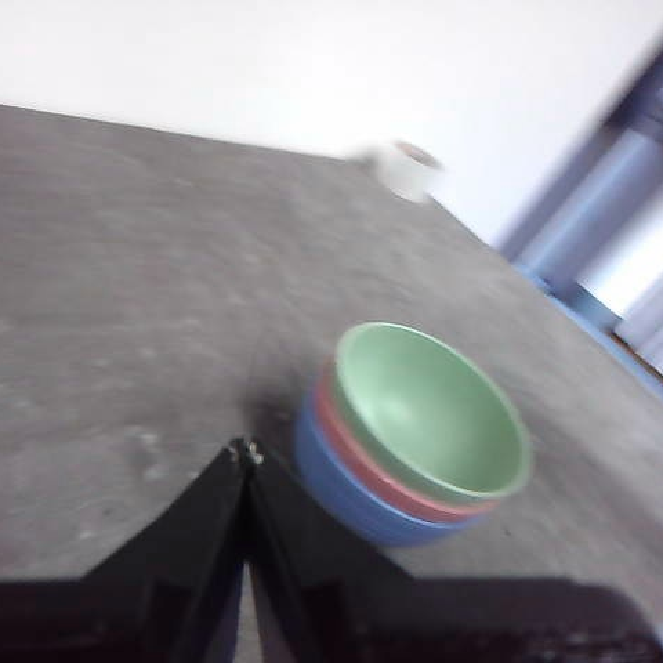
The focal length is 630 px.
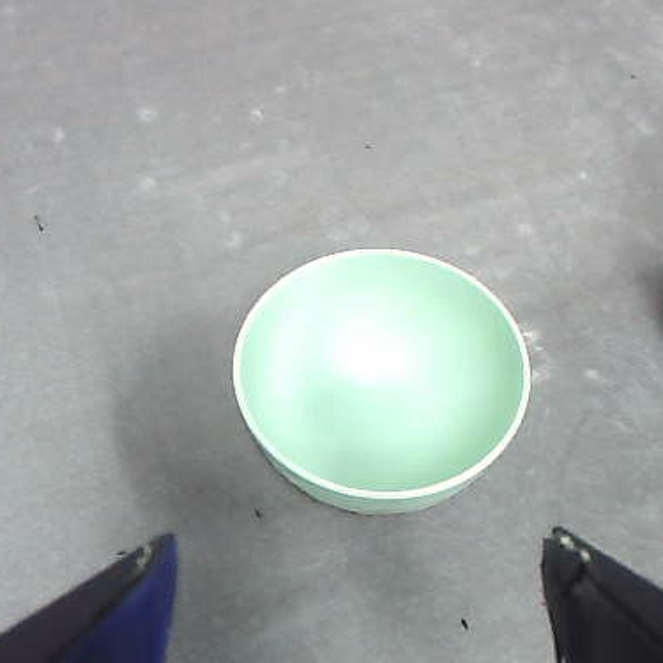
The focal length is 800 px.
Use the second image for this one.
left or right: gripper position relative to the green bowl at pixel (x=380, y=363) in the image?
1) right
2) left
2

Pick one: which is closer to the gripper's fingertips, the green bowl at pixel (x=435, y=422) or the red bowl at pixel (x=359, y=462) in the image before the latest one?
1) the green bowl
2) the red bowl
2

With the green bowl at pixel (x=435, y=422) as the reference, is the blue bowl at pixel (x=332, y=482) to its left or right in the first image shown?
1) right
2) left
2

